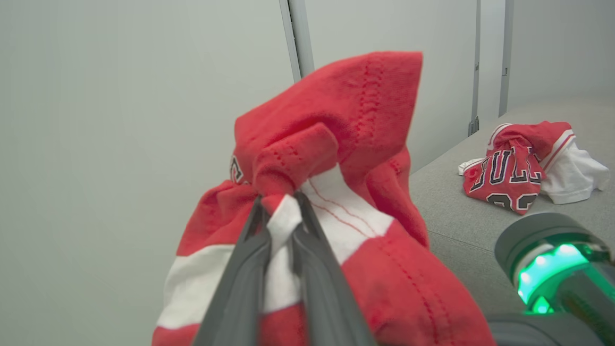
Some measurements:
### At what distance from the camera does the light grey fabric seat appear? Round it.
17 inches.

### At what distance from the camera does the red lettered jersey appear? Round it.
16 inches.

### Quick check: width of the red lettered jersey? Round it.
4 inches.

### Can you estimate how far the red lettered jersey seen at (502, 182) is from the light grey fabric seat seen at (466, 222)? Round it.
3 inches.

